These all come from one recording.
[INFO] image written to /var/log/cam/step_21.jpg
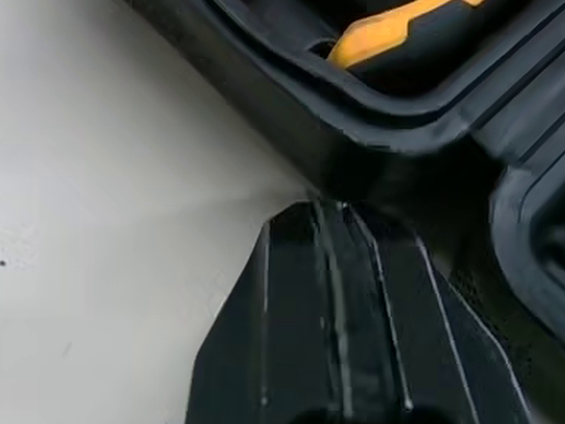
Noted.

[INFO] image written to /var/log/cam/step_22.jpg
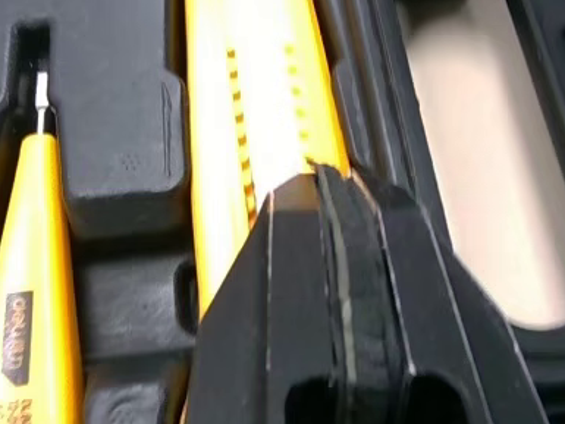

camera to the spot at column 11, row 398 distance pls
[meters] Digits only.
0.080

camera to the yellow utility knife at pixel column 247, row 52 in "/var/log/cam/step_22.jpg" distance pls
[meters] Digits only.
0.107

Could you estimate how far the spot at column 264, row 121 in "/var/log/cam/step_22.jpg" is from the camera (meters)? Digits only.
0.101

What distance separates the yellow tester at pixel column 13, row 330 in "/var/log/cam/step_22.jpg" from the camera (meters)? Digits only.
0.088

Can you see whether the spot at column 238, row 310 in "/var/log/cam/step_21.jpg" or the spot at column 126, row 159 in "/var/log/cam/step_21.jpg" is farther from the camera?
spot at column 126, row 159 in "/var/log/cam/step_21.jpg"

